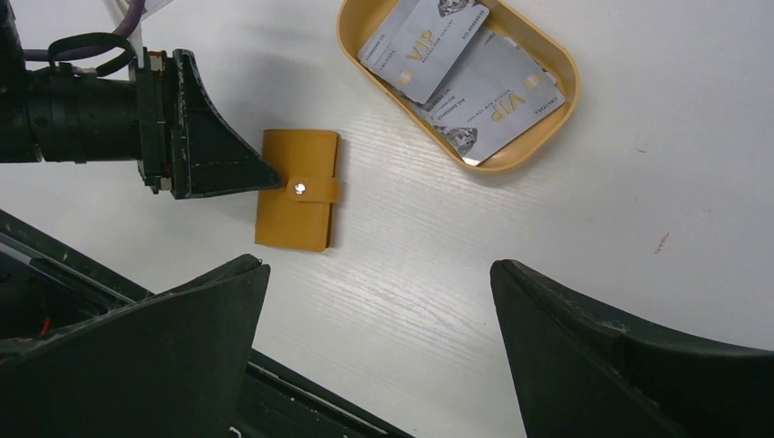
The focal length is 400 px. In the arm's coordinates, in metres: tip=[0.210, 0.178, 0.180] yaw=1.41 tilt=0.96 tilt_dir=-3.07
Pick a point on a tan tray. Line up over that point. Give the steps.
Tan tray: pixel (514, 26)
Going straight down, the gripper lands at: (448, 250)
Gap right in the image ≈ 0.052 m
Gap up in the image ≈ 0.165 m
Image right, in the arm's axes = (cos(yaw), sin(yaw)) = (cos(1.41), sin(1.41)) = (0.160, 0.987)
Image up, in the arm's axes = (-sin(yaw), cos(yaw)) = (-0.987, 0.160)
Move = gap right * image right + gap up * image up = 0.052 * (0.160, 0.987) + 0.165 * (-0.987, 0.160) = (-0.155, 0.078) m
Goal = tip + move = (0.210, 0.178) + (-0.155, 0.078) = (0.055, 0.256) m
Length of the move = sqrt((-0.155)^2 + 0.078^2) = 0.174 m
Lined up before the move (within 0.02 m)? 0.174 >= 0.02, so no
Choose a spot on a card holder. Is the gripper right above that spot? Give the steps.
Card holder: pixel (294, 224)
Going straight down, the gripper lands at: (448, 250)
Gap right in the image ≈ -0.129 m
Gap up in the image ≈ 0.021 m
Image right, in the arm's axes = (cos(yaw), sin(yaw)) = (cos(1.41), sin(1.41)) = (0.160, 0.987)
Image up, in the arm's axes = (-sin(yaw), cos(yaw)) = (-0.987, 0.160)
Move = gap right * image right + gap up * image up = -0.129 * (0.160, 0.987) + 0.021 * (-0.987, 0.160) = (-0.041, -0.124) m
Goal = tip + move = (0.210, 0.178) + (-0.041, -0.124) = (0.169, 0.054) m
Length of the move = sqrt((-0.041)^2 + (-0.124)^2) = 0.131 m
Lined up (within 0.02 m)? 0.131 >= 0.02, so no
